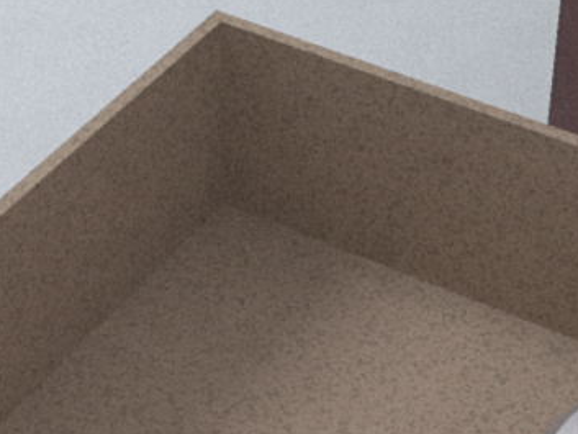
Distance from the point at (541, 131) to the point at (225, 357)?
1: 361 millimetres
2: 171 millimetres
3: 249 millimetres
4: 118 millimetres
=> 4: 118 millimetres
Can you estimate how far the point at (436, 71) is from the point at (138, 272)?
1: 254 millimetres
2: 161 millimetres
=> 2: 161 millimetres
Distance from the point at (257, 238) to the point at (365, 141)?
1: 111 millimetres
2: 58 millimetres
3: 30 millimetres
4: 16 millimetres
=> 2: 58 millimetres
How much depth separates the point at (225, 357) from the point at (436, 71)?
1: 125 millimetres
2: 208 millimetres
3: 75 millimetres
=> 1: 125 millimetres
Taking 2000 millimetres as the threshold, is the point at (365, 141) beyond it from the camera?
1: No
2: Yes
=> 1: No
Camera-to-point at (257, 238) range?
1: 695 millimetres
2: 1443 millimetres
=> 1: 695 millimetres
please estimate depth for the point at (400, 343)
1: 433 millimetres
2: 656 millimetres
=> 2: 656 millimetres
